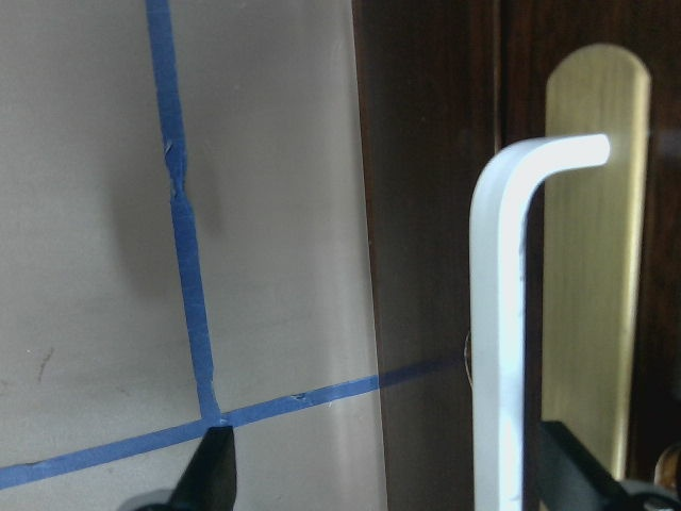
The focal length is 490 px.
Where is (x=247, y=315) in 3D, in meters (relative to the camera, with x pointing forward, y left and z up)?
(0.262, 0.052, -0.032)

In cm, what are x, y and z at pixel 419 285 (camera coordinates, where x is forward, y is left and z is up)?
(22.7, -3.4, -1.4)

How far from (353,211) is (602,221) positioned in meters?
0.161

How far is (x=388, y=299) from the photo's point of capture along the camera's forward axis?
0.264 metres

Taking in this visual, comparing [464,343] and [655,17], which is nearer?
[655,17]

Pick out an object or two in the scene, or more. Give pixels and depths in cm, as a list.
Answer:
- brass plate (595,267): 12.8 cm
- white handle (501,320): 12.4 cm

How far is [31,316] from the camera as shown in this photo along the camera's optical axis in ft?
0.741

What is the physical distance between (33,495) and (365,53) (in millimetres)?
273

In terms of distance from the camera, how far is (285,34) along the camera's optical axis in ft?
0.791

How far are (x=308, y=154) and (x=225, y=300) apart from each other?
0.088 meters

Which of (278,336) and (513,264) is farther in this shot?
(278,336)

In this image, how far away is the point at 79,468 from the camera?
24.7cm

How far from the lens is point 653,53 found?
0.108 m

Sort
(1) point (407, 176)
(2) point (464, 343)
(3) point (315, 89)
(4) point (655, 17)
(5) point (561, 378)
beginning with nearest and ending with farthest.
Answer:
(4) point (655, 17) < (5) point (561, 378) < (2) point (464, 343) < (1) point (407, 176) < (3) point (315, 89)

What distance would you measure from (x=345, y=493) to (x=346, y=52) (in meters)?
0.260

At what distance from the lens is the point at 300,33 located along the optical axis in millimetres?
244

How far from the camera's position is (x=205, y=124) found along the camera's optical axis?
236mm

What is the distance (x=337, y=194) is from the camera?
267 millimetres
